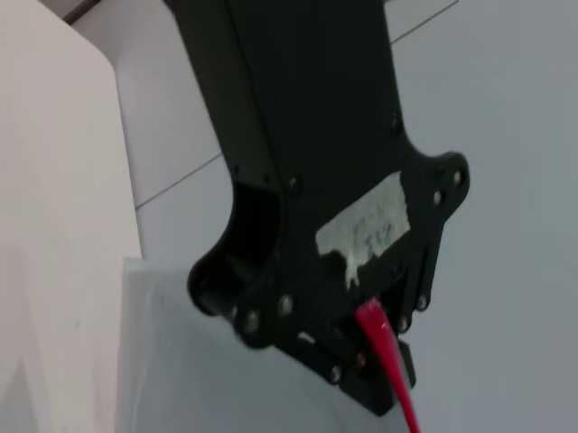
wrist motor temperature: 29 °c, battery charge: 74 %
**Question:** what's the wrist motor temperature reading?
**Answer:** 29 °c

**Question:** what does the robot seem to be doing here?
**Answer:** hard to tell from this view

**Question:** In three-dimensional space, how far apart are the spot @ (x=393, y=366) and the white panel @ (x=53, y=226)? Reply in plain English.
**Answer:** 0.349 metres

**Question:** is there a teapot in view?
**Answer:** no, there's no teapot in view.

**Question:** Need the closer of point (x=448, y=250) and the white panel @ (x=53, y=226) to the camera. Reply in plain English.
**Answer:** Point (x=448, y=250) is closer.

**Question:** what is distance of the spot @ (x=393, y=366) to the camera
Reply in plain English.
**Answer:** About 0.157 metres.

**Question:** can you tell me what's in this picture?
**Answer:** a black mechanical part with bolts and a worn whitish patch, a thin red pointed thing near its end, and pale surfaces behind it.

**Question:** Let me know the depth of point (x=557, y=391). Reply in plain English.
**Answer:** It's 0.309 metres away.

